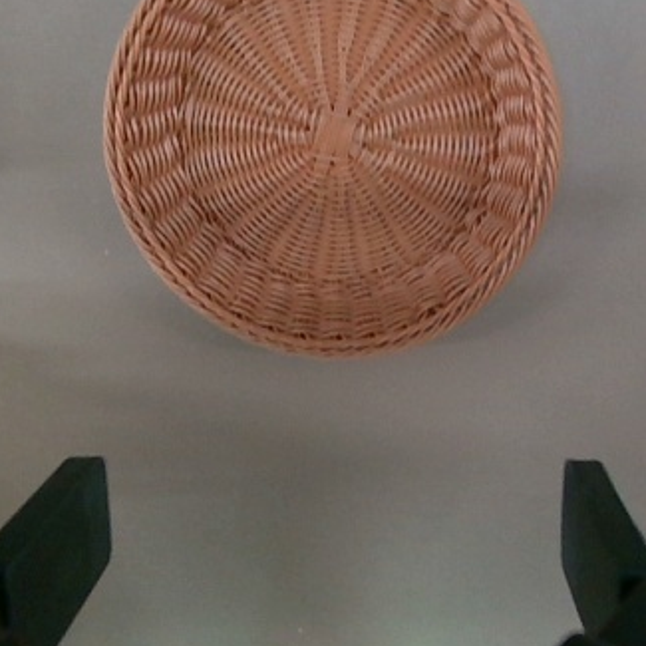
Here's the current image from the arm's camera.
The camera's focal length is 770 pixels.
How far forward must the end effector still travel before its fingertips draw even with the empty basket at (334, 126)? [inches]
15.1 inches
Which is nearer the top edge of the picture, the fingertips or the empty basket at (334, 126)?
the empty basket at (334, 126)
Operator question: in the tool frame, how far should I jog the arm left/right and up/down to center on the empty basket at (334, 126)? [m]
left: 0.030 metres, up: 0.057 metres
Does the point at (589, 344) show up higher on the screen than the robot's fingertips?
yes
